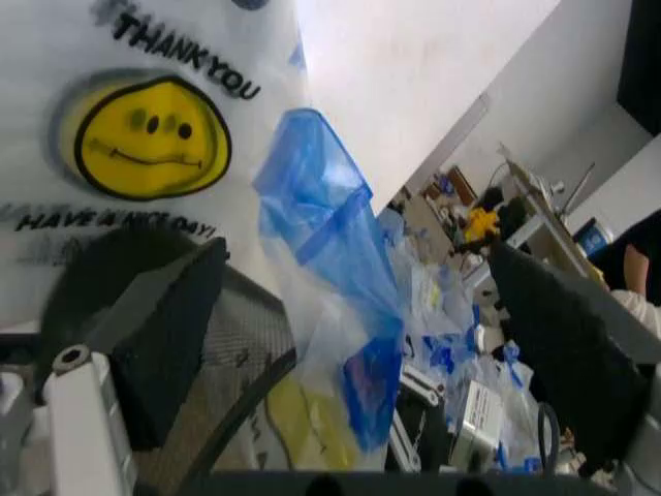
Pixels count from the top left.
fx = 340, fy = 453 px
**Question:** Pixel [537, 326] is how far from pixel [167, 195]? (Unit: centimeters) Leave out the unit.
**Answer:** 38.3

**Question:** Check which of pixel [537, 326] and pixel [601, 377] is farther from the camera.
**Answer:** pixel [537, 326]

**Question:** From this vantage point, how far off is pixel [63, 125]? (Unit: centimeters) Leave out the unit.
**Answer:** 26.2

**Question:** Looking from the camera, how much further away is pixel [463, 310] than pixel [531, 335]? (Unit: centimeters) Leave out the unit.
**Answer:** 105.7

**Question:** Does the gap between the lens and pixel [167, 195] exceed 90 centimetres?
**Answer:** Nope

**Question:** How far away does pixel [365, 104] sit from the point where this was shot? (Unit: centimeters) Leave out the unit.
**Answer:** 49.9

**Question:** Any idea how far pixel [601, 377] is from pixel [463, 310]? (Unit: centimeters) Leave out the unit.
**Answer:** 116.4

